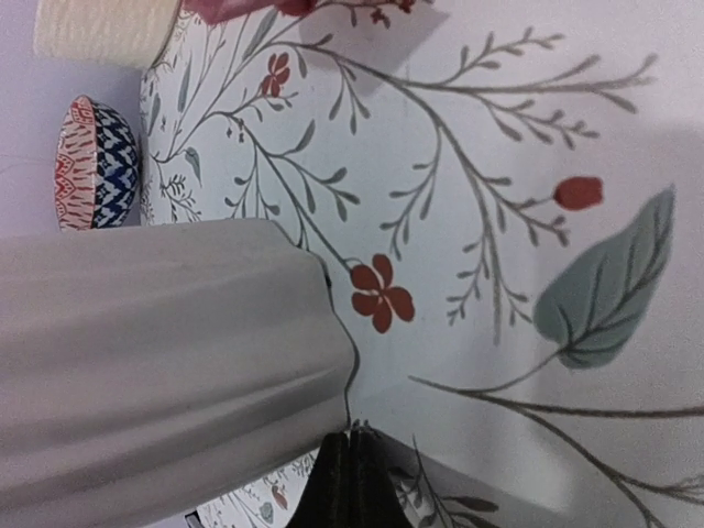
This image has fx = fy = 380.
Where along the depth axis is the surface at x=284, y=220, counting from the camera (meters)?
0.11
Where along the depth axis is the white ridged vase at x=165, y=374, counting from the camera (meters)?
0.07
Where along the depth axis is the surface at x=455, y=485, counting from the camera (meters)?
0.07
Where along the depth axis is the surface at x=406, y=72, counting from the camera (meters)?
0.07
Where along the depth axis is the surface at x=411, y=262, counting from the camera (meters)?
0.08
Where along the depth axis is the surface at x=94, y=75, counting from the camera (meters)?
0.26
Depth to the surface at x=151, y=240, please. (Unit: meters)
0.08
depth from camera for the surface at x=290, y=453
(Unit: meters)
0.08
